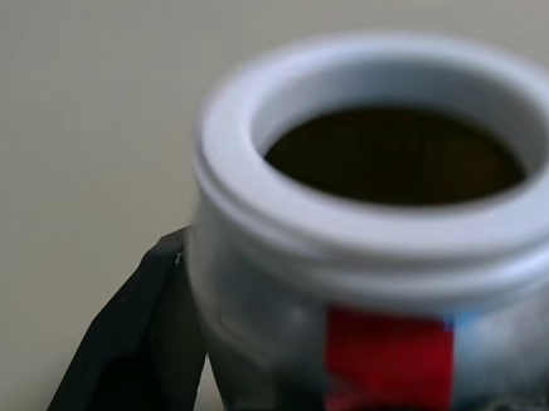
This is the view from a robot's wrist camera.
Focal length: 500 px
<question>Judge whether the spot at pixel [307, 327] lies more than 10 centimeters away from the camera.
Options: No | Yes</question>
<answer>No</answer>
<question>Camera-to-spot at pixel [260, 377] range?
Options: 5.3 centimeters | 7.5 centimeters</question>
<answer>7.5 centimeters</answer>
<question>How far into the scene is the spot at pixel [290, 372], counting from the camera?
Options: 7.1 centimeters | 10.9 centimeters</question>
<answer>7.1 centimeters</answer>
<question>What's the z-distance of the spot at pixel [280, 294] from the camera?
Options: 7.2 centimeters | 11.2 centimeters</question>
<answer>7.2 centimeters</answer>
